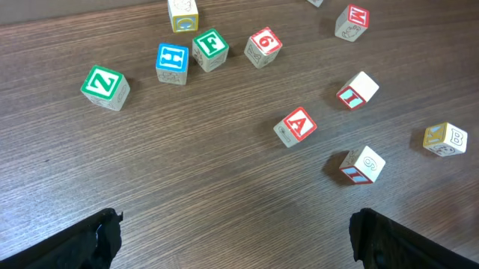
| Euclidean distance to the red-faced cube at <263, 45> from fingertips (m) | 0.224 |
| required lateral move for the yellow-faced cube at <183, 18> | left |
| fingers to the yellow-faced cube at <183, 18> forward along the tool axis (m) | 0.227 |
